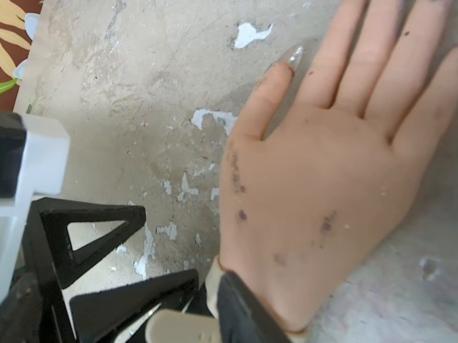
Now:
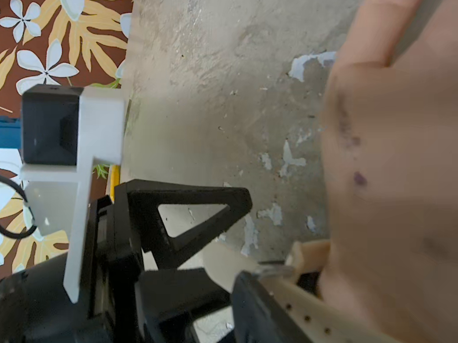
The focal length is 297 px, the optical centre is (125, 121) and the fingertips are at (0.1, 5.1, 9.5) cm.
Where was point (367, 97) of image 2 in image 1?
[250, 159]
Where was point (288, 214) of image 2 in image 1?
[181, 231]
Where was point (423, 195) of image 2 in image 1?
[280, 232]
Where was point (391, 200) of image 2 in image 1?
[259, 230]
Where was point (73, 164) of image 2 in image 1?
[10, 198]
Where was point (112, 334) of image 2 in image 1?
out of view
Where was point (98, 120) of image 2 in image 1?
[44, 156]
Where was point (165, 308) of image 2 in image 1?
[97, 329]
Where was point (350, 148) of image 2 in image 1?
[238, 193]
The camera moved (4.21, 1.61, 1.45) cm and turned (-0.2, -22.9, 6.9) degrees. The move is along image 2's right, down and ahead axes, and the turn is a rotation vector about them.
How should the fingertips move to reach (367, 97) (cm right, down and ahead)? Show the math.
Same point in image 1: (250, 159)
Lens distortion: small
With the camera's turn undone = (250, 159) rotated by (0.2, 22.9, -6.9) degrees = (435, 141)
Parallax in x = 435 - 367 = 68 px
Pixels from centre = 435 - 125 = 310 px
Depth = (focal length * move right - pixels from centre * move ahead) / parallax = (297 * 4.21 - 310 * 1.45) / 68 = (1250.37 - 449.5) / 68 = 800.87 / 68 = 11.8 cm
Right of the camera = (x - centre x) * depth / focal length = (367 - 125) * 11.8 / 297 = 9.6 cm
Down from the camera = (y - centre y) * depth / focal length = (97 - 121) * 11.8 / 297 = -1.0 cm
From the fingertips = (right, down, depth) - fingertips = (9.6, -1.0, 11.8) - (0.1, 5.1, 9.5) = (9.5, -6.1, 2.3) cm
Between the fingers? no
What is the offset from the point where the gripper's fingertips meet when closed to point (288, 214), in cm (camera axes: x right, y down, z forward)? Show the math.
Same point in image 1: (181, 231)
Lens distortion: small
With the camera's turn undone = (181, 231) rotated by (0.2, 22.9, -6.9) degrees = (338, 234)
Parallax in x = 338 - 288 = 50 px
Pixels from centre = 338 - 125 = 213 px
Depth = (focal length * move right - pixels from centre * move ahead) / parallax = (297 * 4.21 - 213 * 1.45) / 50 = (1250.37 - 308.85) / 50 = 941.52 / 50 = 18.8 cm
Right of the camera ~ 10.3 cm
Down from the camera ~ 5.5 cm
From the fingertips = (right, down, depth) - fingertips = (10.3, 5.5, 18.8) - (0.1, 5.1, 9.5) = (10.2, 0.4, 9.3) cm
Between the fingers? no
